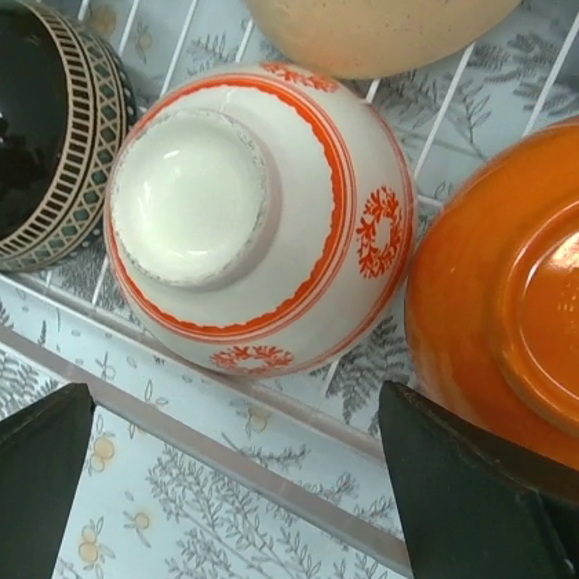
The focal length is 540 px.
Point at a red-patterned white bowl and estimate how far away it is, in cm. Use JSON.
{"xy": [261, 212], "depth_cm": 14.5}
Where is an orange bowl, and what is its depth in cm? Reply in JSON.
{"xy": [543, 292], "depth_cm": 11.9}
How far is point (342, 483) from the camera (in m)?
0.243
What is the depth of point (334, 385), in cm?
24.2
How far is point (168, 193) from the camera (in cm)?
15.3
